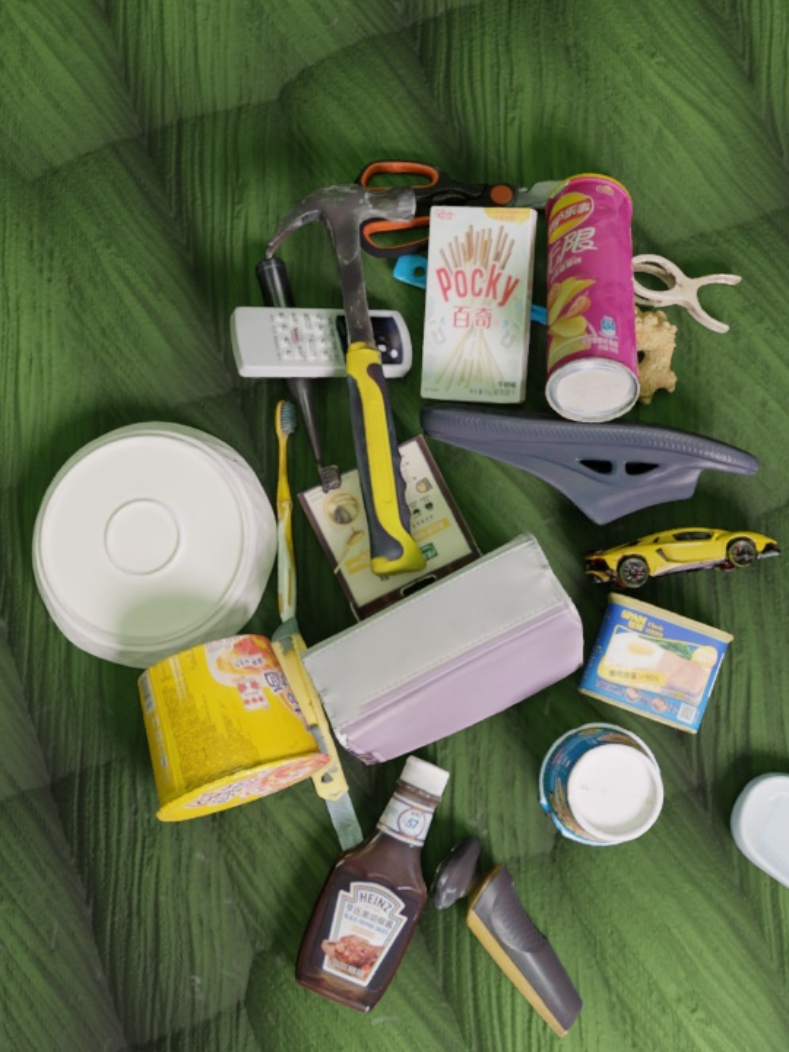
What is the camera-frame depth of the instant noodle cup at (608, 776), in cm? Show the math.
Opposite edges: (538, 785), (664, 785)
Real size parallel to the image plane ≈ 9.6 cm
Size in the image = 664 - 538 = 126 px
Focal length ≈ 1340 px
Distance = focal length * real size / size in the image = 1340 * 9.6 / 126 = 102.1 cm
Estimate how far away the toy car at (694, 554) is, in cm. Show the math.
Opposite edges: (588, 576), (776, 540)
Real size parallel to the image plane ≈ 15.2 cm
Size in the image = sqrt((776 - 588)^2 + (576 - 540)^2) = 191 px
Distance = focal length * real size / size in the image = 1340 * 15.2 / 191 = 106.6 cm
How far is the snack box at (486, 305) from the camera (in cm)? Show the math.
Opposite edges: (484, 208), (471, 402)
Real size parallel to the image plane ≈ 15.9 cm
Size in the image = sqrt((484 - 471)^2 + (402 - 208)^2) = 194 px
Distance = focal length * real size / size in the image = 1340 * 15.9 / 194 = 109.8 cm
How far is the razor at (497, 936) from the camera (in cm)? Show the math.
Opposite edges: (441, 861), (581, 1009)
Real size parallel to the image plane ≈ 15.8 cm
Size in the image = sqrt((581 - 441)^2 + (1009 - 861)^2) = 204 px
Distance = focal length * real size / size in the image = 1340 * 15.8 / 204 = 103.8 cm
